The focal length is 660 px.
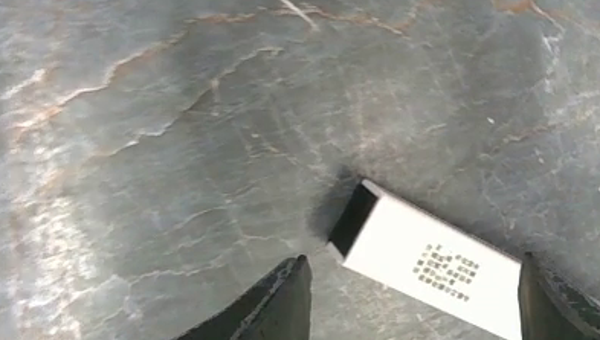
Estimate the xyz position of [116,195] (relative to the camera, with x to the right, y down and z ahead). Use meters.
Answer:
(-0.059, 0.009, 0.232)

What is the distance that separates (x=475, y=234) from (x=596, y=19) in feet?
0.326

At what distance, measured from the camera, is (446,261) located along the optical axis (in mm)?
230

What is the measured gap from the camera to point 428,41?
0.239 metres

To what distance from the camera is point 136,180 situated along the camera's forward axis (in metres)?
0.232

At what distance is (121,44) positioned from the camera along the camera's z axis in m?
0.222

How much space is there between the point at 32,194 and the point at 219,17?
82 mm

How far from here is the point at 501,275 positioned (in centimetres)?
23.6

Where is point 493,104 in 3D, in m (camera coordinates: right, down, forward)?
(0.075, -0.026, 0.248)

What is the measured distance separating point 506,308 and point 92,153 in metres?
0.155

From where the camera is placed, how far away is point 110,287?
238mm

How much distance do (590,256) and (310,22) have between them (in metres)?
0.157

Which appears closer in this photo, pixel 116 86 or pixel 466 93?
pixel 116 86

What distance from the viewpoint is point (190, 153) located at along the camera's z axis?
0.764 feet

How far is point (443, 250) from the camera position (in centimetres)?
22.9

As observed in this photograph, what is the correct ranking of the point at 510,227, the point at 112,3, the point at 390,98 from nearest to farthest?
the point at 112,3 → the point at 390,98 → the point at 510,227

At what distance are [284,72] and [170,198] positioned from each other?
5.8cm

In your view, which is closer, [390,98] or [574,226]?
[390,98]

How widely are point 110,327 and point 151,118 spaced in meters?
0.074

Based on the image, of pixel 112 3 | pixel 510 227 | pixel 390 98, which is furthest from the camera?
pixel 510 227

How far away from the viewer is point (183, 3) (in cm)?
22.3

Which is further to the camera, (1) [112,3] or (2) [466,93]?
(2) [466,93]

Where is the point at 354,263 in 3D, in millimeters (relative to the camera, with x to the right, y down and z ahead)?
(19, 32, 224)
